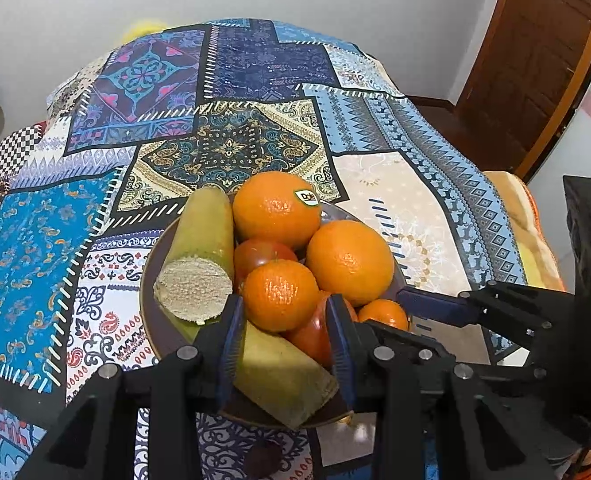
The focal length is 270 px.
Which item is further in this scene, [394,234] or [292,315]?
[394,234]

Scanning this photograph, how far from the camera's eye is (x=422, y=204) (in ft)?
0.821

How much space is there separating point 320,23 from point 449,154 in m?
1.219

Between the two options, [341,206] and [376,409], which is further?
[341,206]

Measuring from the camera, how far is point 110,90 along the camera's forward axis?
29.5cm

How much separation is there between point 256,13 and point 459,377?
4.485ft

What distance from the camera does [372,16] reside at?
1051 mm

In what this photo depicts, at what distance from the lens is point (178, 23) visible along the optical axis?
80.9cm

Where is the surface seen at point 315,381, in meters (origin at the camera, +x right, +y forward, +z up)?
(0.010, 0.115, -0.066)

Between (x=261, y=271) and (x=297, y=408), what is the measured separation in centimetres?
6.7

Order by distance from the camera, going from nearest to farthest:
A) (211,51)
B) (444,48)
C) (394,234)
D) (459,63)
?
1. (394,234)
2. (211,51)
3. (444,48)
4. (459,63)

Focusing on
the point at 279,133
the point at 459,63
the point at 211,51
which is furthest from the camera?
the point at 459,63

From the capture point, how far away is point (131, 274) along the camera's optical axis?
17.4 cm

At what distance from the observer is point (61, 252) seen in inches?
7.20

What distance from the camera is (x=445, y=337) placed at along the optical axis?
18.6 cm

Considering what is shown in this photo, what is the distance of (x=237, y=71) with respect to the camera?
0.346m

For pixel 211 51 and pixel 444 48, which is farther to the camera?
pixel 444 48

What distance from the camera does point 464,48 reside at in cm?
133.7

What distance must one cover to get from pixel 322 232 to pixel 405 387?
128 mm

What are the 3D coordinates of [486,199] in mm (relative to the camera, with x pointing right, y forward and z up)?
(209, 242, 42)

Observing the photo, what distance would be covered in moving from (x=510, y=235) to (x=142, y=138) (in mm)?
448

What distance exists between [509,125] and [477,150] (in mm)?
340

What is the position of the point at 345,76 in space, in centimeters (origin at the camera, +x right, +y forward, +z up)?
(8.3, 38.3, 26.6)
